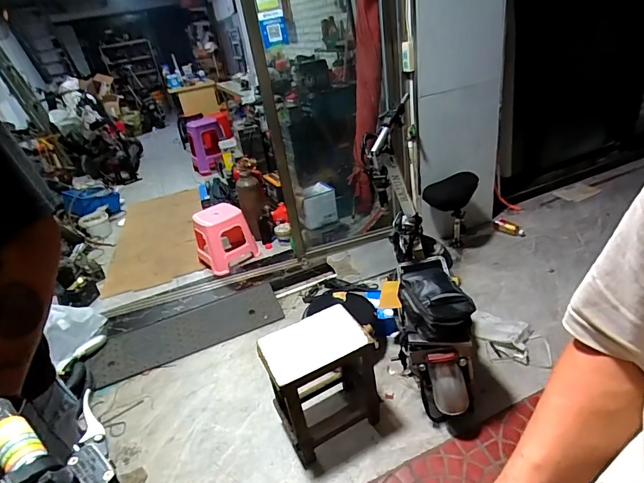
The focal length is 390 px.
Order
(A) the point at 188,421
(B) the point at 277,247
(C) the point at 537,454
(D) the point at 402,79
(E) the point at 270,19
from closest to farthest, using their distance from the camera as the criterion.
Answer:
(C) the point at 537,454 → (A) the point at 188,421 → (E) the point at 270,19 → (D) the point at 402,79 → (B) the point at 277,247

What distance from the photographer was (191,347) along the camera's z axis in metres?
1.901

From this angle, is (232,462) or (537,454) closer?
(537,454)

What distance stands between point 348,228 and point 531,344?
52.67 inches

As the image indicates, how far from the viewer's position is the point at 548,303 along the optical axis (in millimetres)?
1811

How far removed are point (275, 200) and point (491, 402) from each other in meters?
1.807

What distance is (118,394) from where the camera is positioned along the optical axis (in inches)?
68.82

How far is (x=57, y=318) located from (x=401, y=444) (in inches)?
66.26

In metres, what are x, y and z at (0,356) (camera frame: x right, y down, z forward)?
(-0.450, 0.161, 0.554)

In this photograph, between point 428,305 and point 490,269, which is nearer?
point 428,305

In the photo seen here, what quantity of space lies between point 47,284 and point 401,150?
75.07 inches

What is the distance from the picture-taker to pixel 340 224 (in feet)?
8.849

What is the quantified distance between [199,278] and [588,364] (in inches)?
84.22

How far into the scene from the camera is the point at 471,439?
52.81 inches

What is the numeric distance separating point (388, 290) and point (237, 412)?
803 mm

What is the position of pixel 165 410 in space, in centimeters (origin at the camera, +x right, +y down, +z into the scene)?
(-65.2, 70.5, 164.3)

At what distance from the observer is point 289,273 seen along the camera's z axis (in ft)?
7.389

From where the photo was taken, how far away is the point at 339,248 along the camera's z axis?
233.7cm

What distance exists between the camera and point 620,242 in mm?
340

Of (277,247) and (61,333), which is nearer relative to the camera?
(61,333)

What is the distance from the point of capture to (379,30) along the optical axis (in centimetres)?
229.5

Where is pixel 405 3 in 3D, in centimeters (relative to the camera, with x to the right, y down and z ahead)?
(44.5, -126.5, 210.1)

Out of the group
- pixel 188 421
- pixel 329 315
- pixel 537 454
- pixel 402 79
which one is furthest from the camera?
pixel 402 79
